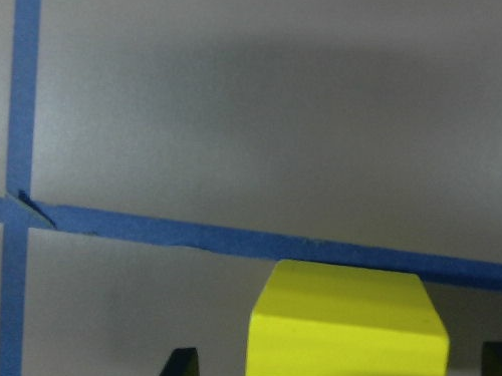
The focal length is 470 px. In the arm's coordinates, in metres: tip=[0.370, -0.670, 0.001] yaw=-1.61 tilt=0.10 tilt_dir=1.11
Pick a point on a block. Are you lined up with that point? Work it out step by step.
Block: pixel (348, 343)
Where the gripper would land: (337, 356)
Gap right in the picture ≈ 0.004 m
Gap up in the picture ≈ 0.021 m
Picture right, in the arm's axes = (cos(yaw), sin(yaw)) = (cos(-1.61), sin(-1.61)) = (-0.039, -0.999)
Picture up, in the arm's axes = (-sin(yaw), cos(yaw)) = (0.999, -0.039)
Move = gap right × picture right + gap up × picture up = 0.004 × (-0.039, -0.999) + 0.021 × (0.999, -0.039) = (0.021, -0.005) m
New position = tip + move = (0.370, -0.670) + (0.021, -0.005) = (0.391, -0.675) m
Distance to move = √(0.021² + (-0.005)²) = 0.022 m
Lined up (within 0.02 m)? 0.022 ≥ 0.02, so no
